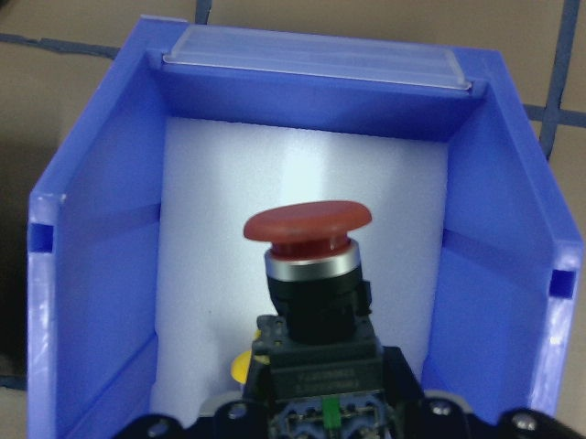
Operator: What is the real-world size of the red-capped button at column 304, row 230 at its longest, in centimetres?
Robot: Around 3.9 cm.
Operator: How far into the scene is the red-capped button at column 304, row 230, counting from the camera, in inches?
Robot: Around 5.2 in.
